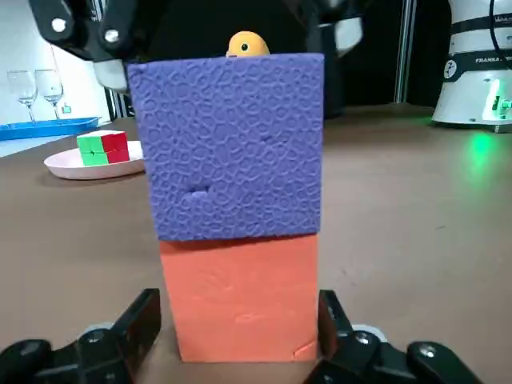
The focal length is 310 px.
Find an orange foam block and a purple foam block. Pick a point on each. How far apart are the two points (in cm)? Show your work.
Orange foam block: pixel (239, 297), depth ≈ 12.8 cm
Purple foam block: pixel (233, 144), depth ≈ 10.7 cm
Gap in the image plane ≈ 6.0 cm
Depth gap = 12.8 − 10.7 = 2.1 cm
Straight-line distance = √(gap in the image plane² + depth gap²) = √(6.0² + 2.1²) = 6.4 cm
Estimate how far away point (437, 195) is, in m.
0.309
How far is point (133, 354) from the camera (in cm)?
11.3
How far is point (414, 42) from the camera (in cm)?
120.1
